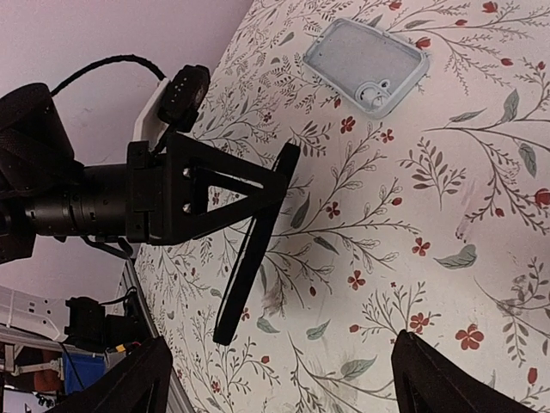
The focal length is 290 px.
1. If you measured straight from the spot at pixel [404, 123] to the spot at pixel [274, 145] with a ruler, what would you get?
Approximately 153 millimeters.
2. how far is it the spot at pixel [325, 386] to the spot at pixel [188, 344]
Roughly 221 millimeters.
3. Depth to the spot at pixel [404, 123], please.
I'd say 209 millimeters.
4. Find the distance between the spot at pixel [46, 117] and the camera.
138 millimeters, roughly.
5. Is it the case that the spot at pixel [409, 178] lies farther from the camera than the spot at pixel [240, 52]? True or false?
False.
